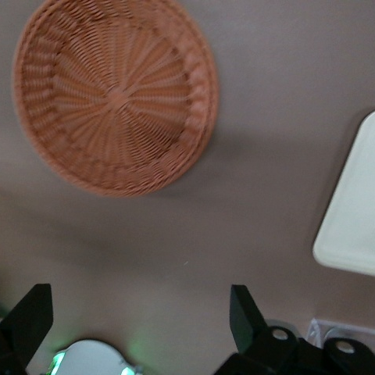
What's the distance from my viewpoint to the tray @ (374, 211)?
roughly 49.4 cm

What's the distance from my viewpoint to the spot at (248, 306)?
roughly 12.5 cm

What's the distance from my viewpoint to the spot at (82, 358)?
roughly 61.1 cm

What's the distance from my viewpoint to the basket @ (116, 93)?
roughly 45.7 cm

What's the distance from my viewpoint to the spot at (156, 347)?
roughly 64.6 cm

